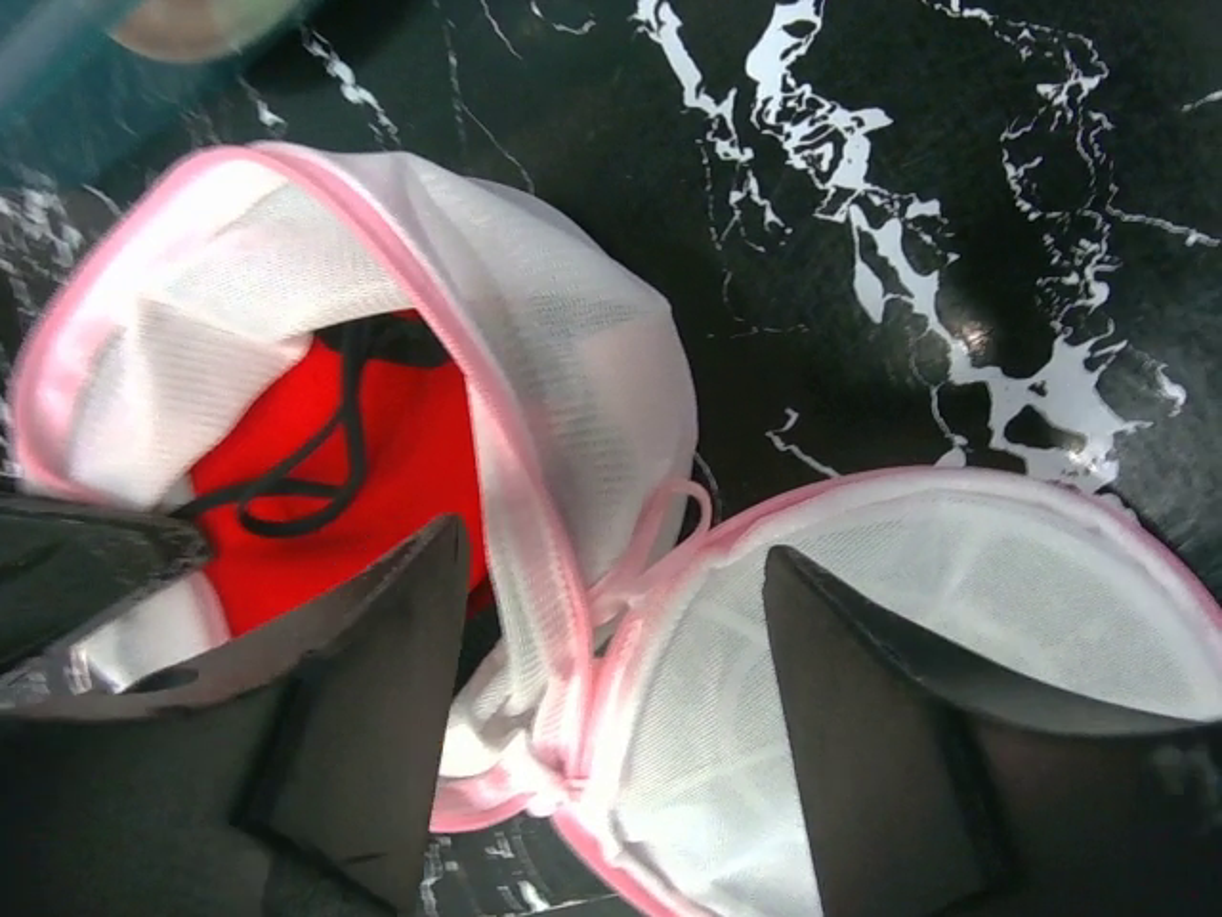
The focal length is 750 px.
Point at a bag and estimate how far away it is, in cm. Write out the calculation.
Position in the image: (260, 247)
Endpoints: (120, 222), (598, 579)
Size in the image = √((598 − 120)² + (579 − 222)²) = 597 px
Actual size ≈ 14.1 cm
Depth = focal length × actual size ÷ size in the image = 750 × 14.1 ÷ 597 = 17.7 cm
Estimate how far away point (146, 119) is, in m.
0.307
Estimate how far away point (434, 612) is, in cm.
12.5
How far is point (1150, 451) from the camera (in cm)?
17.3
